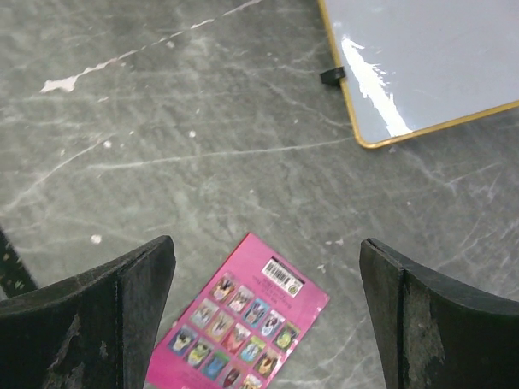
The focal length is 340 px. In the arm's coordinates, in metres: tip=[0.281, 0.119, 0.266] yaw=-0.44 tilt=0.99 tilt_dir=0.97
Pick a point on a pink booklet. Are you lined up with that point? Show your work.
Pink booklet: at (217, 361)
Where the gripper would land if lowered vertically: (227, 236)
Error right in the picture ≈ -0.010 m
Error up in the picture ≈ -0.142 m
Picture right, in the arm's axes = (cos(yaw), sin(yaw)) = (cos(-0.44), sin(-0.44)) = (0.905, -0.426)
Picture up, in the arm's axes = (-sin(yaw), cos(yaw)) = (0.426, 0.905)
Move = error right × picture right + error up × picture up = -0.010 × (0.905, -0.426) + (-0.142) × (0.426, 0.905) = (-0.070, -0.124) m
New position = tip + move = (0.281, 0.119) + (-0.070, -0.124) = (0.211, -0.005) m
Distance to move = √((-0.070)² + (-0.124)²) = 0.142 m
Lined up (within 0.02 m)? 0.142 ≥ 0.02, so no
